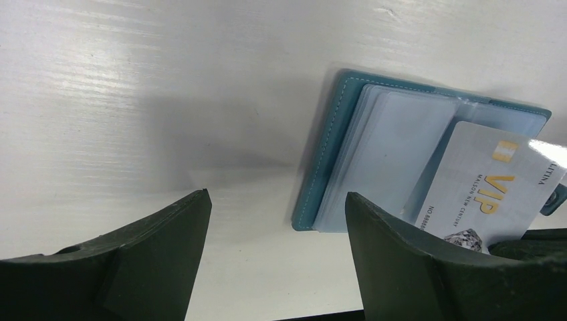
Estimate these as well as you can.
| the whitish credit card at pixel x=501, y=172 separation from fingertips | 12.4 cm. |
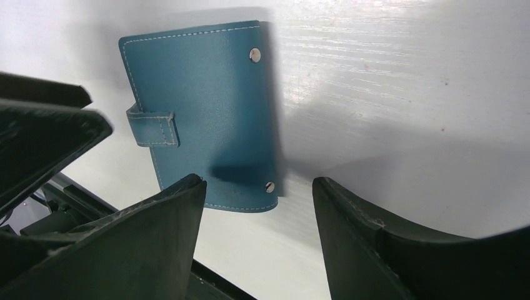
| the metal stud at pixel x=254, y=55 separation from fingertips | 6.6 cm. |
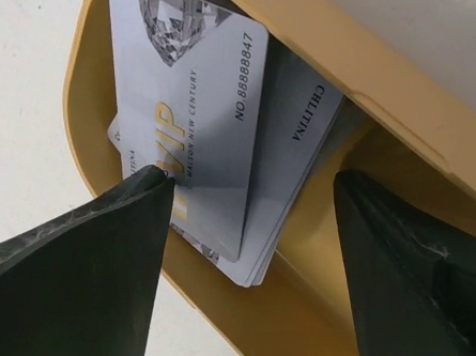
| the card holder at pixel x=432, y=152 separation from fingertips | 6.6 cm. |
